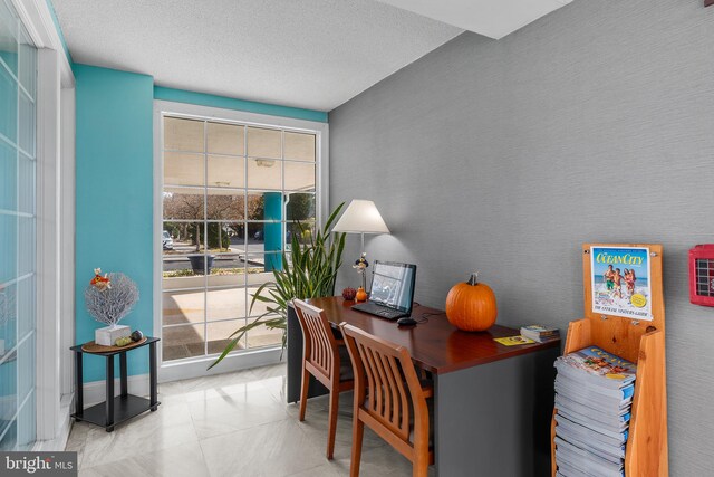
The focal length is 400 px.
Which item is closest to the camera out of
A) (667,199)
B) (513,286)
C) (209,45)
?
(667,199)

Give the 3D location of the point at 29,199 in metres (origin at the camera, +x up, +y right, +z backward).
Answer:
(0.21, -1.79, -2.19)

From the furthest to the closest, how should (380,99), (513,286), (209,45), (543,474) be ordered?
(380,99) → (209,45) → (513,286) → (543,474)

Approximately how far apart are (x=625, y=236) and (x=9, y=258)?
278 centimetres

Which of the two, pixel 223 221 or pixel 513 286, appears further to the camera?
pixel 223 221

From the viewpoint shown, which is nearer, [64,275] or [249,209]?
[64,275]

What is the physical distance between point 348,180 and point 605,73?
240 centimetres

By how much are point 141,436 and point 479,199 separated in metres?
2.65

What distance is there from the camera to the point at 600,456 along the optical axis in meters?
1.54

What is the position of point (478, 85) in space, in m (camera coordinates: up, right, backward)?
(0.94, 0.75, -2.48)

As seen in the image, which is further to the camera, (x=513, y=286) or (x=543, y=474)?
(x=513, y=286)

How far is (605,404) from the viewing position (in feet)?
4.97

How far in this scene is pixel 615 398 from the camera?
4.86 feet

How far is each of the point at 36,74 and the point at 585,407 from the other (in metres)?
3.26

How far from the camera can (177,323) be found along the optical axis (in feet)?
12.3

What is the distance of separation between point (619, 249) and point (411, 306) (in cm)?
119

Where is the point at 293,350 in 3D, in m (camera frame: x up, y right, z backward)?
(-0.85, -0.48, -3.08)

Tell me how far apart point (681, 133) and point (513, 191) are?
797mm

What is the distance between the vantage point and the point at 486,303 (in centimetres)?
213

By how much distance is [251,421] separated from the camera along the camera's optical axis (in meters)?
2.81

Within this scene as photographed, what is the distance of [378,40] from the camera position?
2.70 m

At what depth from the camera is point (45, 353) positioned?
2318 millimetres

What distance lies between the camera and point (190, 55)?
9.47ft
